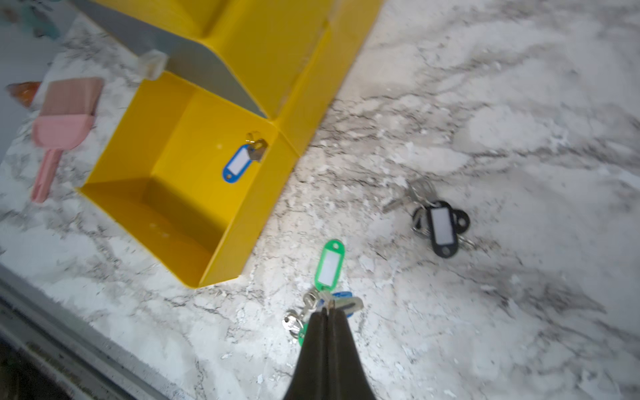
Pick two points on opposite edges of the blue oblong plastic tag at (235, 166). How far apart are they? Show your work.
Real span ≈ 4.3 cm
Edge pixels: (225, 181), (248, 151)
Apparent span = √((248 - 225)² + (181 - 151)²) = 38 px
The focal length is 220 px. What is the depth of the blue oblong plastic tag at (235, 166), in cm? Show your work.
Distance from the camera = focal length × real span / apparent span = 220 × 4.3 / 38 = 24.9 cm
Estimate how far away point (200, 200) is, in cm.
26.9
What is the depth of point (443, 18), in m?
0.251
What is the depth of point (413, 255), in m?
0.209
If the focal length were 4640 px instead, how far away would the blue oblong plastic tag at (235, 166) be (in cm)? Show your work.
Distance from the camera = focal length × real span / apparent span = 4640 × 4.3 / 38 = 525.1 cm
